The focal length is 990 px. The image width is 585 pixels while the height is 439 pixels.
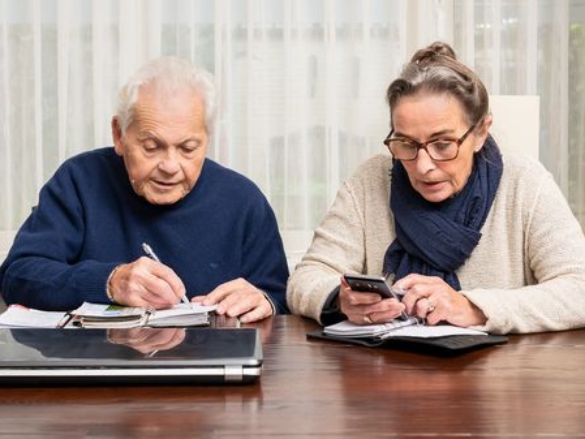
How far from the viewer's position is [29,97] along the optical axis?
10.7 ft

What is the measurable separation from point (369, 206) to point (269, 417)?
1.02 meters

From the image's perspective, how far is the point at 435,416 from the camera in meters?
1.23

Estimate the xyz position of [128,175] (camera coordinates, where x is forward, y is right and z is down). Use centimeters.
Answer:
(226, -37, -10)

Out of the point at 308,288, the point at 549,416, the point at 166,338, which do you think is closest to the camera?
the point at 549,416

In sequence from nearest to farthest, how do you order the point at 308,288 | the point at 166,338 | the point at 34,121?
the point at 166,338, the point at 308,288, the point at 34,121

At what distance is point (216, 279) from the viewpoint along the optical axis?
88.6 inches

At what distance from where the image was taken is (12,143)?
10.8ft

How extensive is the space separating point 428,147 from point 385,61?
4.48 feet

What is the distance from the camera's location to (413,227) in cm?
207

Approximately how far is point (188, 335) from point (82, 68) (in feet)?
6.29

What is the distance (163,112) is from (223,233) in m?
0.33

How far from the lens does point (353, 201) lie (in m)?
2.20

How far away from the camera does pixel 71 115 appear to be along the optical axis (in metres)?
3.27

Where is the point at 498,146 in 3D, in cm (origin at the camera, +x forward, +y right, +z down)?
(218, 45, -16)

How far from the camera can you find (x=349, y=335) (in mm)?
1711

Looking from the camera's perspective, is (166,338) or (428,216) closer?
(166,338)

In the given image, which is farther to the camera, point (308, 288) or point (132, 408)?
point (308, 288)

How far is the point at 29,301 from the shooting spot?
2067 millimetres

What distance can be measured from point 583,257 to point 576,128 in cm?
157

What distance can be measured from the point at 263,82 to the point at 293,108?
13cm

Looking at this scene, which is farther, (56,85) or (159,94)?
(56,85)

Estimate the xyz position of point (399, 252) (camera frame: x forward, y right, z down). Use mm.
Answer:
(2132, 229, 70)
